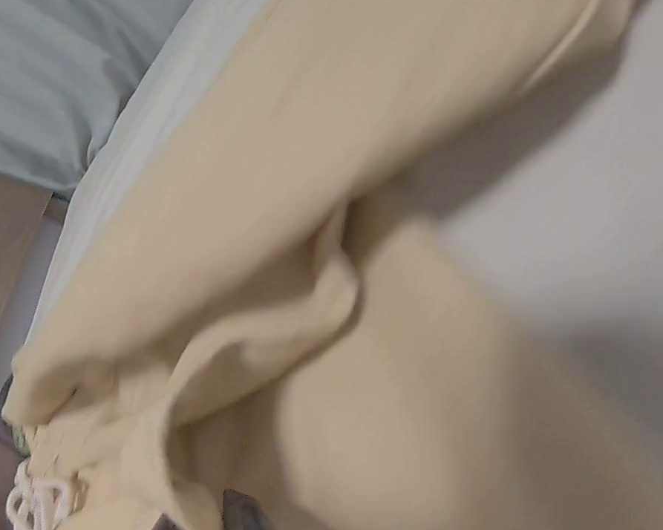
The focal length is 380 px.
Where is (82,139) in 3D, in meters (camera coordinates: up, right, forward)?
(0.414, -0.753, 1.008)

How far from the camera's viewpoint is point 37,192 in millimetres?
1027

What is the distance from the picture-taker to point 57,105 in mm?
904

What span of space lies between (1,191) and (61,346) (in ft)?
4.11

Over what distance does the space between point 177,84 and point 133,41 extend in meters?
0.69

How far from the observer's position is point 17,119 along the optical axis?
0.88 metres

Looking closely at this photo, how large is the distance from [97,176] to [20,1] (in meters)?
0.56

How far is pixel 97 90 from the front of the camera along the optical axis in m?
0.91

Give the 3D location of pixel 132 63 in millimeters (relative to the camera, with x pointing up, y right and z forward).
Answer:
(578, -515, 906)

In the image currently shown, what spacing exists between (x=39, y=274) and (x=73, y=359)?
1055 mm

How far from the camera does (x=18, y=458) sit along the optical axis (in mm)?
264

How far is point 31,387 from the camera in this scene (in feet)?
0.49

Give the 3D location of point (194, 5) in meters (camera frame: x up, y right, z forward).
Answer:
(0.605, -0.275, 0.757)

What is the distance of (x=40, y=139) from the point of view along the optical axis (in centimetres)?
95.1

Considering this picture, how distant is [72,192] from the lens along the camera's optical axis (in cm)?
109.6

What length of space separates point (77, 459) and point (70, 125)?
1154mm

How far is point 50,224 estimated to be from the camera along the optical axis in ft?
3.36

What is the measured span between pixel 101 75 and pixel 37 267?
0.60m
